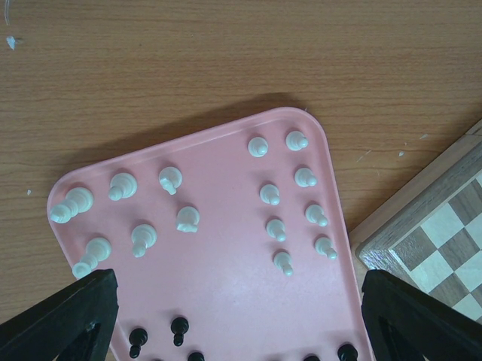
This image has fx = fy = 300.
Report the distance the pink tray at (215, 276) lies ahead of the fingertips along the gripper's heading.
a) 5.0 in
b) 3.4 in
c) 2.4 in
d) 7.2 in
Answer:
a
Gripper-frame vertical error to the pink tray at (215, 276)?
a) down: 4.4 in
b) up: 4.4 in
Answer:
a
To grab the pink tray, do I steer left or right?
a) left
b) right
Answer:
a
